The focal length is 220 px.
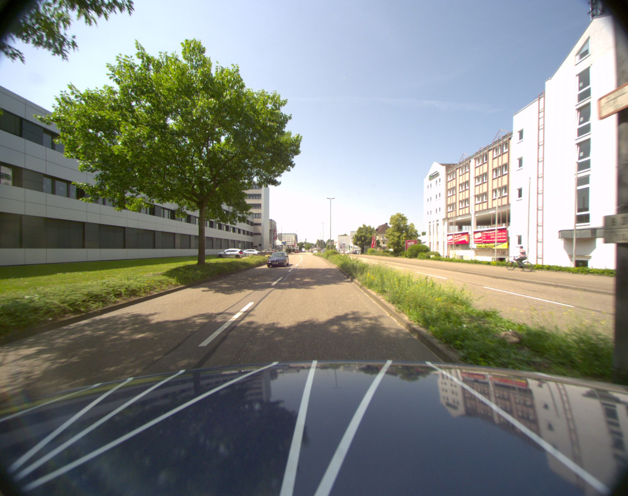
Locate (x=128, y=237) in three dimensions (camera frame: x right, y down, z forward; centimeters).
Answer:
(-1943, -133, 2288)

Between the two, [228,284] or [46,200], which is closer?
[228,284]

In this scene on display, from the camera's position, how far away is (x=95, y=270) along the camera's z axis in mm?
13491

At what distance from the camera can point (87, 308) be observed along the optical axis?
18.5 ft

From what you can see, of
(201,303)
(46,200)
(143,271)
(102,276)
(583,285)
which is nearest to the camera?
(201,303)

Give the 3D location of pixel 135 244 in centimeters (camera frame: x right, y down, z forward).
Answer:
(-1940, -62, 2379)

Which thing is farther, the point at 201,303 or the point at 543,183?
the point at 543,183

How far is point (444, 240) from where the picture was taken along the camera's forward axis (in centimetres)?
4293

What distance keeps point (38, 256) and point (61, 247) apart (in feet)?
5.93

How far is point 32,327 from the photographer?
14.2 ft

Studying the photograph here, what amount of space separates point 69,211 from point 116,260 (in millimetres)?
5838

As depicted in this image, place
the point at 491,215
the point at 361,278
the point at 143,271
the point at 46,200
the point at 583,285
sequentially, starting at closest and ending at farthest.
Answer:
the point at 361,278
the point at 583,285
the point at 143,271
the point at 46,200
the point at 491,215

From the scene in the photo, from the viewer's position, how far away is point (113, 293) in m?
6.34

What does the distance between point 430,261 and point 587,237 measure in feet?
42.1

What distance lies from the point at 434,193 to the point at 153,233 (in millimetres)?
49256

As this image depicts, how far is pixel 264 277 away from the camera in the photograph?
519 inches

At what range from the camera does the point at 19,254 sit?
46.8 ft

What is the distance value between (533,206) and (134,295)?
3196cm

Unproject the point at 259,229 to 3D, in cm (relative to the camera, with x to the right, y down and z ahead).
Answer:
(-1883, -714, 7435)

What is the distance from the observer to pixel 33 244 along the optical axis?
15151 millimetres

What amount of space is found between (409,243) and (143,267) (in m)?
38.1

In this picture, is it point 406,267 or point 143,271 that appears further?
point 406,267

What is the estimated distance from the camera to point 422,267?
2070 centimetres
